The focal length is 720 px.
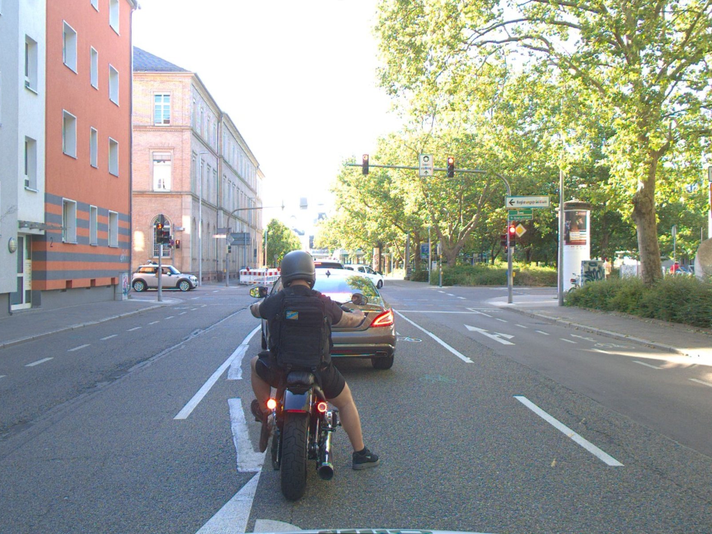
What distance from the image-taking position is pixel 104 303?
26.9m

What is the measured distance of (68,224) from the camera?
24.2 m

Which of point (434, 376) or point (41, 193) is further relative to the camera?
point (41, 193)

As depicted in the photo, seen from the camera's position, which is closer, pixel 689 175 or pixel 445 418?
pixel 445 418

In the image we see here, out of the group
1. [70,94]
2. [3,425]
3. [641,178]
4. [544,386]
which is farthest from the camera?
[70,94]

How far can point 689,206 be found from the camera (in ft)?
87.1

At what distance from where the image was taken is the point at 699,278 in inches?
679

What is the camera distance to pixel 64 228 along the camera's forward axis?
2397 cm

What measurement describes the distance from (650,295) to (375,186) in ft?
185

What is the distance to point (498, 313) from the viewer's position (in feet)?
79.9

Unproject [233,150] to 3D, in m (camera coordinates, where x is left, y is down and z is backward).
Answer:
(11.85, -10.77, -69.24)

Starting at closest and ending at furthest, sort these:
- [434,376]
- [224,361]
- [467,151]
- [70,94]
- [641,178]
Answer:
[434,376], [224,361], [641,178], [70,94], [467,151]

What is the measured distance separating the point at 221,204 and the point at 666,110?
147 feet

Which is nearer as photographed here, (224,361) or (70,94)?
(224,361)

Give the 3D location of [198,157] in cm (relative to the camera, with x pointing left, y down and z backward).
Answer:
(1125, -746, -5096)

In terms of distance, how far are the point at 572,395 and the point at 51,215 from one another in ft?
59.2

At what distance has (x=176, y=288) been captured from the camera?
39.6 meters

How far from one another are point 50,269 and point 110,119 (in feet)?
27.4

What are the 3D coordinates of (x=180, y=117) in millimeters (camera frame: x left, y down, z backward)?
(11813, -9558, -47857)

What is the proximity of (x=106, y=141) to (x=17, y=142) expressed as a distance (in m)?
8.20

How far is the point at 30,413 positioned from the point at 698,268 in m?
15.5

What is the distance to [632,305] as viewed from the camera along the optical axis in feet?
68.9

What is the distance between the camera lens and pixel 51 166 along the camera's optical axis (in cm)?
2184
